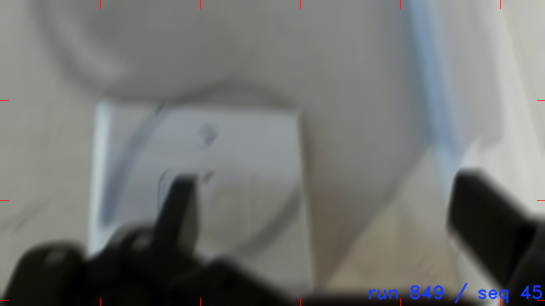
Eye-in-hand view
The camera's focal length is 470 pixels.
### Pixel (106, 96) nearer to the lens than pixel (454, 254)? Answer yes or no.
Yes

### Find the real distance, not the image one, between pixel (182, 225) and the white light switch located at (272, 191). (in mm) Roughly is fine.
59 millimeters

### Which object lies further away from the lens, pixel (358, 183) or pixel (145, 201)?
Pixel (358, 183)

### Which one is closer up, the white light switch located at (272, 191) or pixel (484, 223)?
Pixel (484, 223)

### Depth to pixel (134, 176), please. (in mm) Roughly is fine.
163 millimeters

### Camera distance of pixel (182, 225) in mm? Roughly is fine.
123 millimeters

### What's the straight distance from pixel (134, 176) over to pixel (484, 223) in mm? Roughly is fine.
113 millimeters

